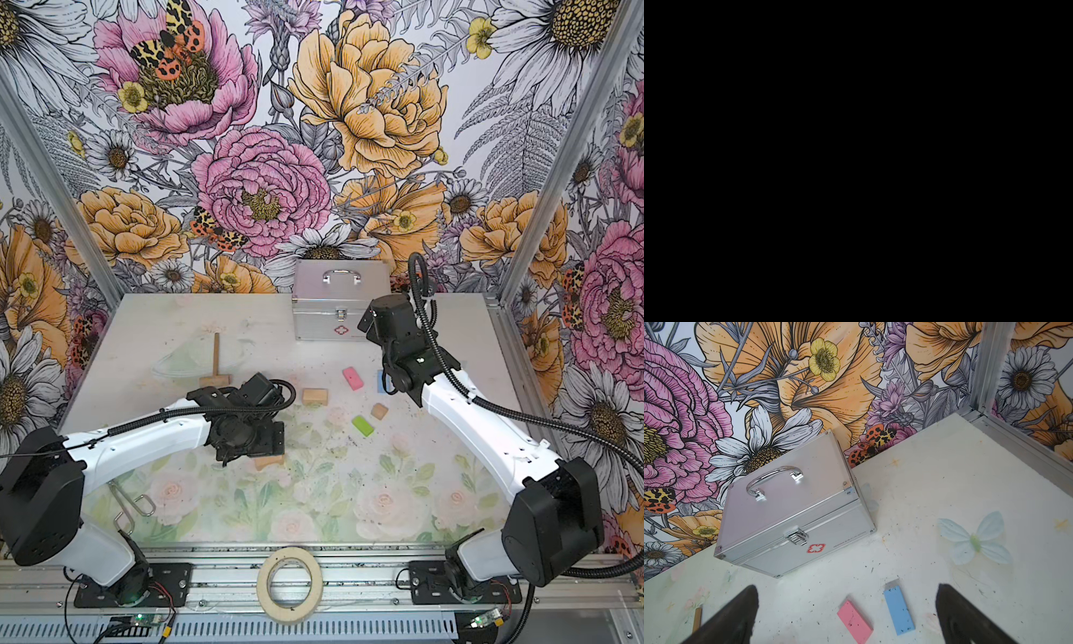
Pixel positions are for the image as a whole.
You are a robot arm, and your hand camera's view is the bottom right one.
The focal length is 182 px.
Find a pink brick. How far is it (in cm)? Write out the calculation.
Location: (855, 621)
Endpoints: (846, 627), (863, 615)
Size in the image = √((863 − 846)² + (627 − 615)²) = 21 px
Physical size ≈ 3.4 cm
Distance from the camera = focal length × physical size / size in the image = 182 × 3.4 / 21 = 29.5 cm
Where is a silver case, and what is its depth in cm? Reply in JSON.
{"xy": [794, 510], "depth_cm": 28.3}
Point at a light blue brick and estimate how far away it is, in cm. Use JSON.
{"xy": [899, 609], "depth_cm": 29.2}
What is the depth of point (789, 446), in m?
0.431
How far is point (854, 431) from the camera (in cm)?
45.8
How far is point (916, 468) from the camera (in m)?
0.437
